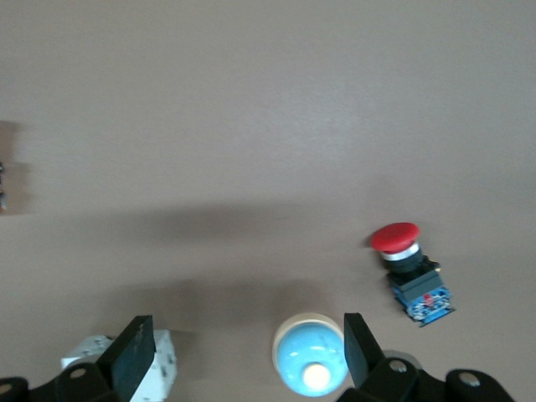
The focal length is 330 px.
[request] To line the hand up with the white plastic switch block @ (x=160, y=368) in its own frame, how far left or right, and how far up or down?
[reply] left 7.4 centimeters and down 8.1 centimeters
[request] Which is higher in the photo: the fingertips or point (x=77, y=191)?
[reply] point (x=77, y=191)
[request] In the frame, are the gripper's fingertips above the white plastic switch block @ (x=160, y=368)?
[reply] yes
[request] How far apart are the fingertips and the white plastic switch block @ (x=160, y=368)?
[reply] 13.6 centimeters
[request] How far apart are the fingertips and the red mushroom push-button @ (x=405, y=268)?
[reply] 14.6 centimeters
